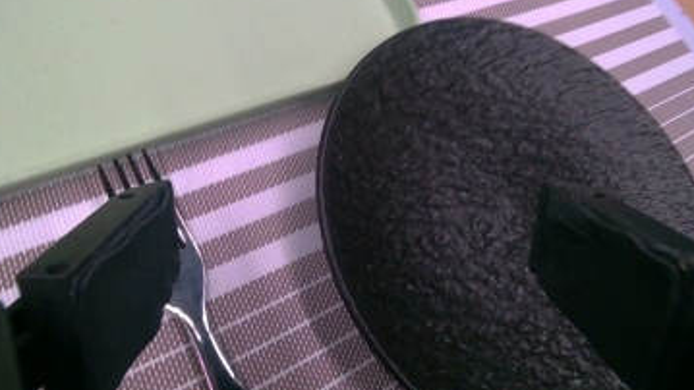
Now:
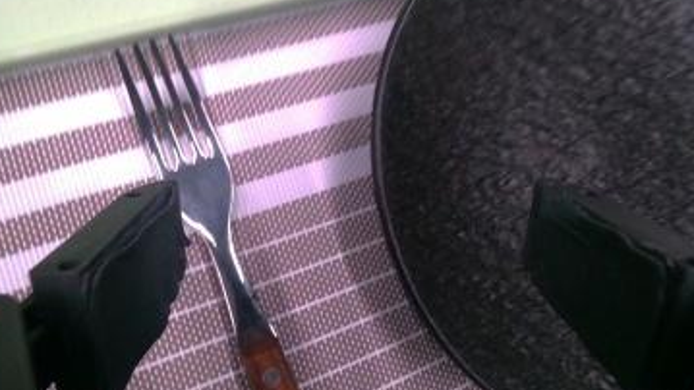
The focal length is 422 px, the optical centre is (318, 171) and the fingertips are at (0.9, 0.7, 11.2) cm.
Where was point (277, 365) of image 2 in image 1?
out of view
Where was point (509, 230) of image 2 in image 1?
[451, 279]
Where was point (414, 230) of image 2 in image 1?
[366, 287]
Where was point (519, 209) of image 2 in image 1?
[456, 259]
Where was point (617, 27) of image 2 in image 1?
[505, 105]
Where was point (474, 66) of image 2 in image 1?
[396, 146]
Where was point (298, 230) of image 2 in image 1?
[266, 303]
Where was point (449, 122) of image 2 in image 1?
[383, 193]
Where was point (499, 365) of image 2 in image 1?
out of view
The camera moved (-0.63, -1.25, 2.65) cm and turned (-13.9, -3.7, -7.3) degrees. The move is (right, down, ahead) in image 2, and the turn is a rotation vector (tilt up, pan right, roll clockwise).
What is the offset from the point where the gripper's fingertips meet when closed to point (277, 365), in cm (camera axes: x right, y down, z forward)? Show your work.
Same point in image 1: out of view, so can't triangulate
Depth ≈ 14.1 cm
Right of the camera = (x - centre x) * depth / focal length = (277 - 318) * 14.1 / 422 = -1.4 cm
Down from the camera = (y - centre y) * depth / focal length = (365 - 171) * 14.1 / 422 = 6.5 cm
From the fingertips = (right, down, depth) - fingertips = (-1.4, 6.5, 14.1) - (0.9, 0.7, 11.2) = (-2.3, 5.8, 2.9) cm
Is that point where the fingertips would close? no
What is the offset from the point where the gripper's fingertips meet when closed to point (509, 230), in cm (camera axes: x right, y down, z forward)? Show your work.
Same point in image 1: (451, 279)
Lens distortion: small
Without the rotation = (451, 279) rotated by (13.9, 3.7, 7.3) degrees = (468, 193)
Disparity in x = 468 - 509 = -41 px
Pixels from centre = 468 - 318 = 150 px
Depth = (focal length * move right - pixels from centre * move ahead) / disparity = (422 * (-0.63) - 150 * 2.65) / (-41) = (-265.86 - 397.5) / (-41) = -663.36 / (-41) = 16.2 cm
Right of the camera = (x - centre x) * depth / focal length = (509 - 318) * 16.2 / 422 = 7.3 cm
Down from the camera = (y - centre y) * depth / focal length = (230 - 171) * 16.2 / 422 = 2.3 cm
From the fingertips = (right, down, depth) - fingertips = (7.3, 2.3, 16.2) - (0.9, 0.7, 11.2) = (6.4, 1.6, 5.0) cm
Is that point where the fingertips would close? no
